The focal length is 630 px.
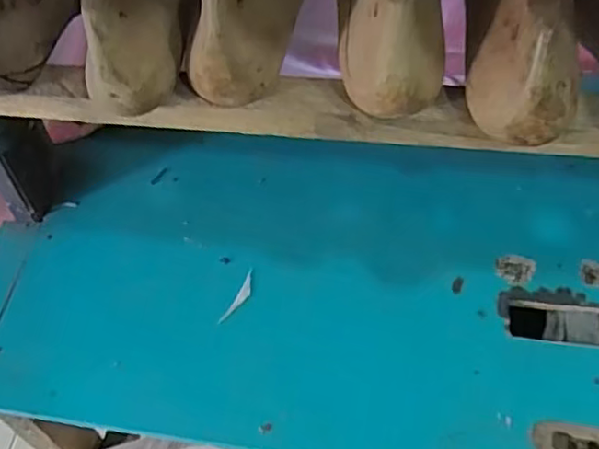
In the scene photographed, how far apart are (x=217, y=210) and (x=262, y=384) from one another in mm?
179

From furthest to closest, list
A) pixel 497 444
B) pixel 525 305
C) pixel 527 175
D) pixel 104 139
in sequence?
pixel 104 139, pixel 527 175, pixel 525 305, pixel 497 444

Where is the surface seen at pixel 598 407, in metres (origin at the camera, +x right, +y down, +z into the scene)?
(0.230, 0.140, 0.512)

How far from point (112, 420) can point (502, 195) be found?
0.407 metres

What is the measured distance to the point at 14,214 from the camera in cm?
62.8

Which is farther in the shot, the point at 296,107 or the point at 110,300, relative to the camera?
the point at 110,300

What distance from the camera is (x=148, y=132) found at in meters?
0.697

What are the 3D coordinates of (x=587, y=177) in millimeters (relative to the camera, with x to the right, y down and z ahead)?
(277, -47, 624)

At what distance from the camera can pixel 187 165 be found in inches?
26.18

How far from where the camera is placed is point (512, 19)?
0.321 metres

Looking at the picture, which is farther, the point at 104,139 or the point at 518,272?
the point at 104,139

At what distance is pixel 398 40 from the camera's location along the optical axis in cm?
32.1

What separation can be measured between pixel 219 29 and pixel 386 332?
1.081 feet

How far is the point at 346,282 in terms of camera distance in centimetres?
59.1

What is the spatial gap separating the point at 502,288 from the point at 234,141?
12.12 inches

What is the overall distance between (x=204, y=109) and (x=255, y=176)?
0.891ft

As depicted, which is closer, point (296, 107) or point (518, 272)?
point (296, 107)

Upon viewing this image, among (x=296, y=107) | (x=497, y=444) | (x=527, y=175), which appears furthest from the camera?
(x=527, y=175)

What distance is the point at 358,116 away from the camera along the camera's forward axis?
37.0cm

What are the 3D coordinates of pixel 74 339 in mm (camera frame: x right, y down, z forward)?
(-201, 102, 562)

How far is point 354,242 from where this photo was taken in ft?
1.992

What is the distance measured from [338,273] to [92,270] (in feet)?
0.769

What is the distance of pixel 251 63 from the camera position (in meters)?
0.352
